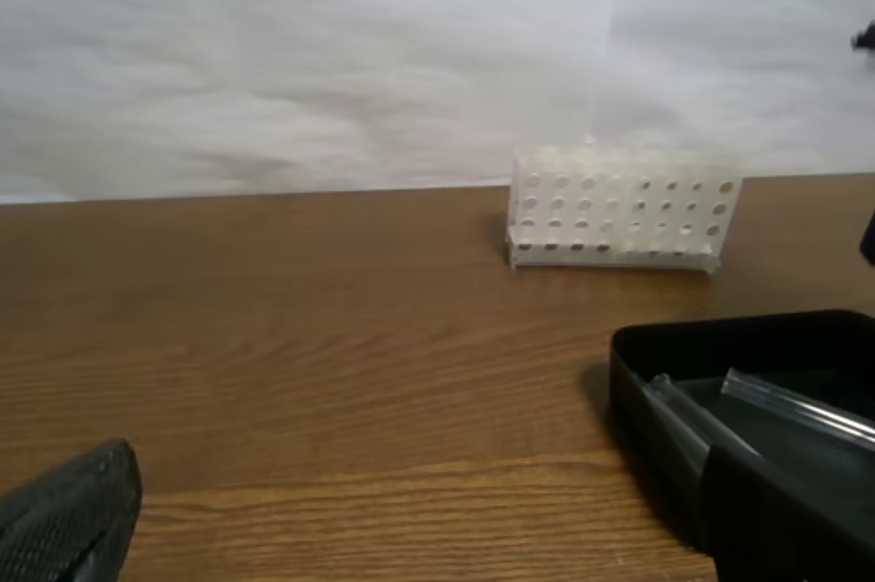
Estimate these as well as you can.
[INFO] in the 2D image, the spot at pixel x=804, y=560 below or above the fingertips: Below.
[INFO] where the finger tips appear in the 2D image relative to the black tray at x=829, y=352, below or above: Below.
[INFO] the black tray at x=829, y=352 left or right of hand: Right.
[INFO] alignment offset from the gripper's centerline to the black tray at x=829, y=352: Right: 25.7 cm / down: 14.5 cm.
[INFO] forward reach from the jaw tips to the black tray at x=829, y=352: 25.5 cm.
